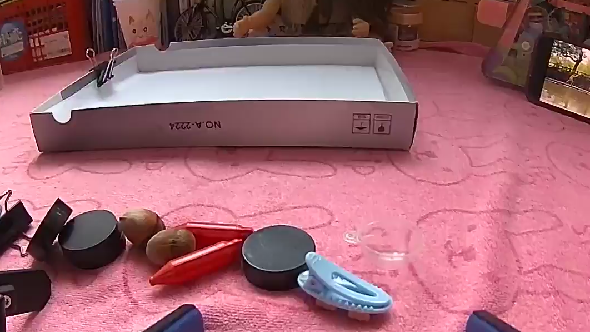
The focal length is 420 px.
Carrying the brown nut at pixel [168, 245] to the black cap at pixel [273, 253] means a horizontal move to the right in the frame.
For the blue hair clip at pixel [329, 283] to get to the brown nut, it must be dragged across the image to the left.
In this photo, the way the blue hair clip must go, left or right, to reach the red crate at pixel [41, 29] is left.
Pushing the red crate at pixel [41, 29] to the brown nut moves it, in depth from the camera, closer
